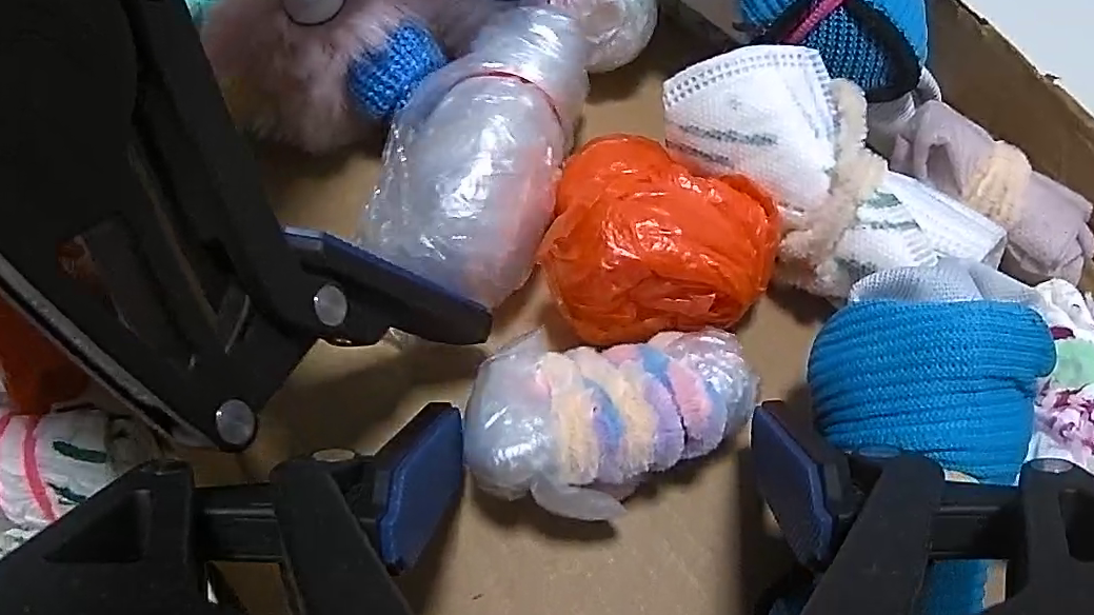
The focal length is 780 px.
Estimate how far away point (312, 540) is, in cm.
7.2
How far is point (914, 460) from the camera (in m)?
0.093
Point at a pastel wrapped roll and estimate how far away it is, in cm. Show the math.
Location: (614, 400)
Edge pixels: (611, 348), (611, 521)
Size in the image = 521 - 348 = 173 px
Actual size ≈ 3.3 cm
Distance = focal length · actual size / size in the image = 780 · 3.3 / 173 = 14.9 cm
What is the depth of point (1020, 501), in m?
0.081
